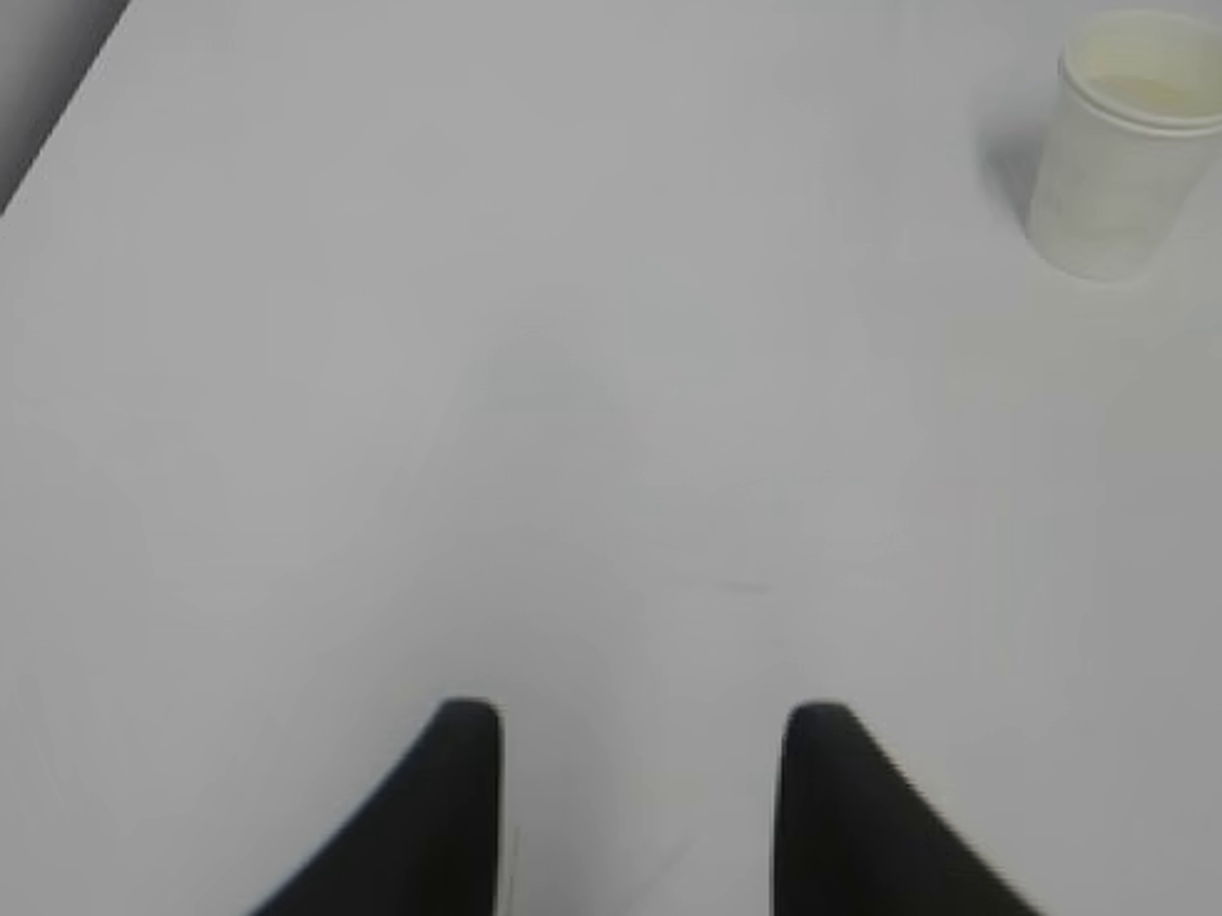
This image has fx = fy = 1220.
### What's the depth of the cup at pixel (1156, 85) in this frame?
It's roughly 0.50 m from the lens.

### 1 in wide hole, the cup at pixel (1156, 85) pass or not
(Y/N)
N

